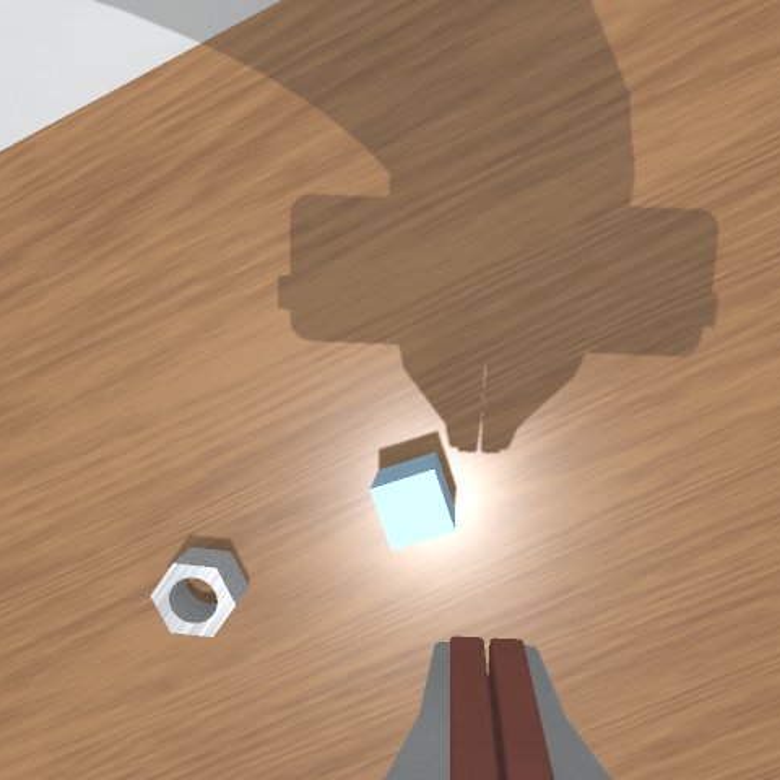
Input: What's the distance between the gripper's fingertips and the block at column 413, row 501 in metres?
Output: 0.078
Input: Estimate the distance from the fingertips to point column 613, row 745. (Unit: metres)
Output: 0.143
Input: In the image from the wrist camera, what shift lines the gripper up on point column 153, row 299 in metres?
Output: left 0.108 and up 0.076
Input: With respect to the gripper, is the nut at column 190, row 608 located on the left or on the right?
Output: left
Input: How far must I push the gripper forward so the fingertips line up with the nut at column 190, row 608 in metres?
Output: 0.091
Input: Quick check: fingertips to point column 153, row 299, along the approach axis, how far in metres?
Output: 0.096
